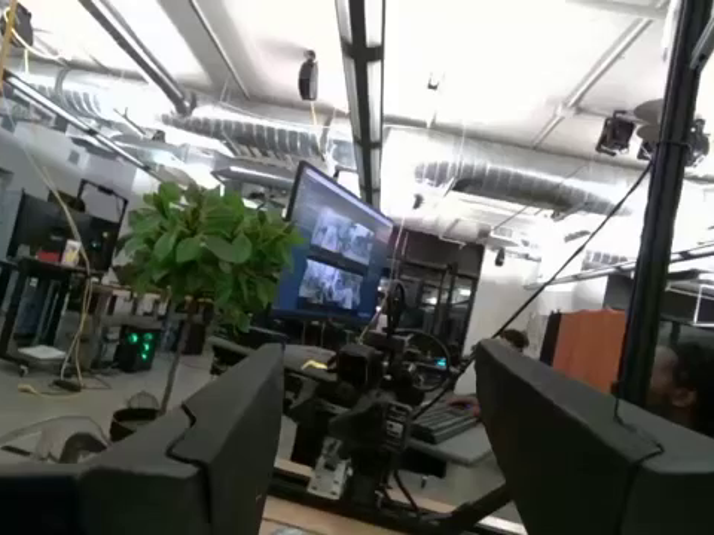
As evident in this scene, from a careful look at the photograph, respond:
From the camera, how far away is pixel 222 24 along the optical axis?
3.62 metres

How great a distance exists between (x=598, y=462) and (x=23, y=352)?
4501 millimetres

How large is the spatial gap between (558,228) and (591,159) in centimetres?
118.3

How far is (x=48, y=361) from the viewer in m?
3.65

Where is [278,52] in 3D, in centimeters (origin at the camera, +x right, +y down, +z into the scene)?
(-63.1, -172.4, 383.8)

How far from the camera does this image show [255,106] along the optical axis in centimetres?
448.5

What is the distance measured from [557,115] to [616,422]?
4.22m

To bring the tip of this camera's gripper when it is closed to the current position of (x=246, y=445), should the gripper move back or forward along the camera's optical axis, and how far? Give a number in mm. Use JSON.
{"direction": "back", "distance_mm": 35}

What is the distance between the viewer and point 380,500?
750 millimetres

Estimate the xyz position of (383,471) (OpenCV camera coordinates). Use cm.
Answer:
(3.9, 31.7, 74.5)

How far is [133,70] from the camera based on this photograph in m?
4.39

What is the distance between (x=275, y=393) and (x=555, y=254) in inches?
222.28

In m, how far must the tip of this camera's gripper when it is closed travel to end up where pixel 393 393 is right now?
0.58

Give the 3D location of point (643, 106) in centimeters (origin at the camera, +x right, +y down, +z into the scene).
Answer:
(206.2, -116.5, 357.4)

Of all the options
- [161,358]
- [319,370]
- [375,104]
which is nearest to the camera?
[319,370]

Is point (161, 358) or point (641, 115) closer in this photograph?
point (641, 115)

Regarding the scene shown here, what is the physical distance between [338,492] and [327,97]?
3.98 metres

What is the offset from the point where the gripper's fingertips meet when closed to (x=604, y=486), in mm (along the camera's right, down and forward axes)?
(29, 9, -45)

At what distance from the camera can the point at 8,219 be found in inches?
187.49

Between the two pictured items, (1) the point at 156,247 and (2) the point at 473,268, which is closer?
(1) the point at 156,247

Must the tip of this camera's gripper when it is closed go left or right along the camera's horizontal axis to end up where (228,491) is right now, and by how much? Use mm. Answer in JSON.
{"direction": "left", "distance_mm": 22}

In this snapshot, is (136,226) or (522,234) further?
(522,234)

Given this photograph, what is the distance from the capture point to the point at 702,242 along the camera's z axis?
3.89 metres

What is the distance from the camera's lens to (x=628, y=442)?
0.06 meters

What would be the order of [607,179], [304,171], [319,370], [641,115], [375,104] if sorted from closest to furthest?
[319,370] → [304,171] → [375,104] → [641,115] → [607,179]

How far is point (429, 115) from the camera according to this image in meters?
4.11

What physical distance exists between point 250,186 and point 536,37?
10.306 ft
